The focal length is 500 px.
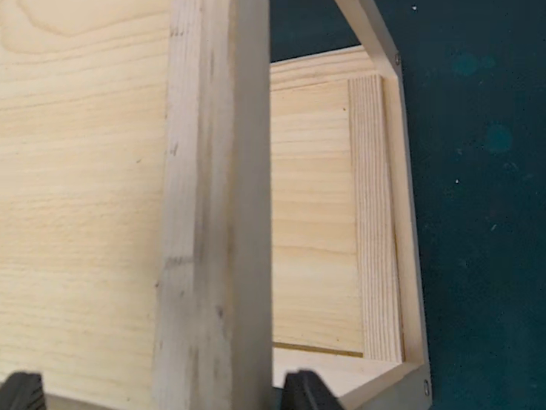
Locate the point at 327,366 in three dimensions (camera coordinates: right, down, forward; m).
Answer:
(0.023, 0.074, 0.282)

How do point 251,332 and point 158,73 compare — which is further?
point 158,73

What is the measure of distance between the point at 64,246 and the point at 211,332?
65 mm

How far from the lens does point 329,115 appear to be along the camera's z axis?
0.308 metres

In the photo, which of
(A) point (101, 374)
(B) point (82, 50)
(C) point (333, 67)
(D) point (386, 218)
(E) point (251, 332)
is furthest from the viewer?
(C) point (333, 67)

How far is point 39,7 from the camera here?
15.2cm

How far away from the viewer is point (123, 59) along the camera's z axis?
0.444 ft

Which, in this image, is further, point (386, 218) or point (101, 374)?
point (386, 218)

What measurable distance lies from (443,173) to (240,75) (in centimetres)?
23.5

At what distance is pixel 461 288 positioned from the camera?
0.302 metres

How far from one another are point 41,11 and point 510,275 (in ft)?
0.842

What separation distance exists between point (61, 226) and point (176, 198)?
0.045 metres

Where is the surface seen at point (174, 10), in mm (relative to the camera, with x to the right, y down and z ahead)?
(-25, -47, 123)

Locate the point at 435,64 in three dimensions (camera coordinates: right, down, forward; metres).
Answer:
(0.093, -0.080, 0.322)

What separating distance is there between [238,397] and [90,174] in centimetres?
7.4

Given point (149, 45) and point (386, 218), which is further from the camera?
point (386, 218)

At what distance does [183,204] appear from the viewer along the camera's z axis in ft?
0.360

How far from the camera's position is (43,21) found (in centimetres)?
15.0

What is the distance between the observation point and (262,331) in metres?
0.096

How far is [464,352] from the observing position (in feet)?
0.978

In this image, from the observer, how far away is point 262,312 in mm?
97

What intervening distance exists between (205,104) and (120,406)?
2.65 inches

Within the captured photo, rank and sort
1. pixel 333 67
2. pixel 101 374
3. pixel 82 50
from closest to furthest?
pixel 101 374, pixel 82 50, pixel 333 67
